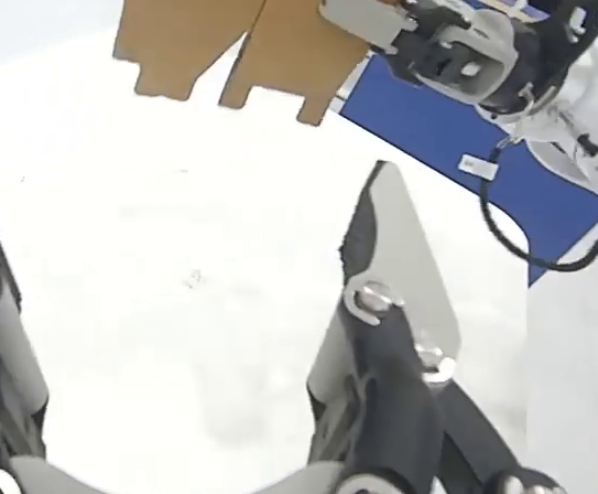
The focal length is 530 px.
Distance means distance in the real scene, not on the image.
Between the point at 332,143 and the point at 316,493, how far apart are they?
0.631 metres

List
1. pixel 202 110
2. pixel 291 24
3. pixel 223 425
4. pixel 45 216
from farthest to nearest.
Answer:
pixel 202 110 → pixel 45 216 → pixel 223 425 → pixel 291 24

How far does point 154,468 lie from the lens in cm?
31.5

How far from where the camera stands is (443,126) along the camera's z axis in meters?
1.273

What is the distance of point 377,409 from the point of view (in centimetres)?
8.0

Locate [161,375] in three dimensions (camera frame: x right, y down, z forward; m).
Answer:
(-0.091, 0.086, 0.355)

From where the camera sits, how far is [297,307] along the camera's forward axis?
460 millimetres

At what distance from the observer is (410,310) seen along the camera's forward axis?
98mm

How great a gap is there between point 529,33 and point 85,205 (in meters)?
0.342

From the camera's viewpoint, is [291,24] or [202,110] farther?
[202,110]

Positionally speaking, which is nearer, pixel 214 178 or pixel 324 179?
pixel 214 178

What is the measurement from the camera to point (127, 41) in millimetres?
284

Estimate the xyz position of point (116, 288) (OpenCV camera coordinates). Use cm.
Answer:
(-13.3, 3.3, 38.2)

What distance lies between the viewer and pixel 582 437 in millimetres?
1659

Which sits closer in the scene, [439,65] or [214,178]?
[439,65]

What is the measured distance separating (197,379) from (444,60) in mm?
254

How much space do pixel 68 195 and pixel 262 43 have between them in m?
0.221

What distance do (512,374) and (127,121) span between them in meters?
0.429

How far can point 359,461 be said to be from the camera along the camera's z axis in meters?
0.074

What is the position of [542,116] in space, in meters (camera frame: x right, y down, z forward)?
(0.156, -0.085, 0.371)

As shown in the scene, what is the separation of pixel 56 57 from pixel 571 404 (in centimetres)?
169.7

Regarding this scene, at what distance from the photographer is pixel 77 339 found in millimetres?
340

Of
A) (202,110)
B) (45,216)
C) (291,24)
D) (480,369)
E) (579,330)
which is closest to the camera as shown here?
(291,24)
